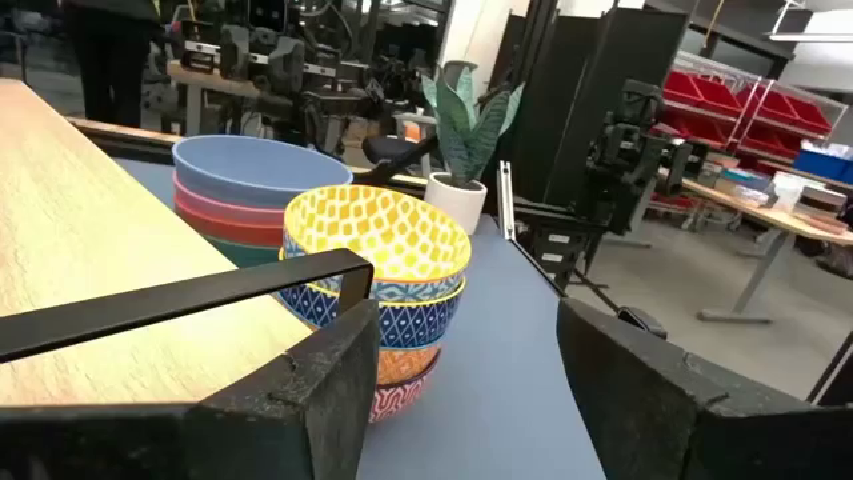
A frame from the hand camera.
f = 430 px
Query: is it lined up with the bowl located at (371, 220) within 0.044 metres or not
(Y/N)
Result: N
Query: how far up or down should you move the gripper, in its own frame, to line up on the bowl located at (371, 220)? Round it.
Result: Go 4 centimetres down.
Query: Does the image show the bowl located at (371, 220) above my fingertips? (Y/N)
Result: Y.
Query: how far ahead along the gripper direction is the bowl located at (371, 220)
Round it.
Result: 20 centimetres from the fingertips.
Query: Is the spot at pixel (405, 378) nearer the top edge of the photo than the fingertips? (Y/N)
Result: N.
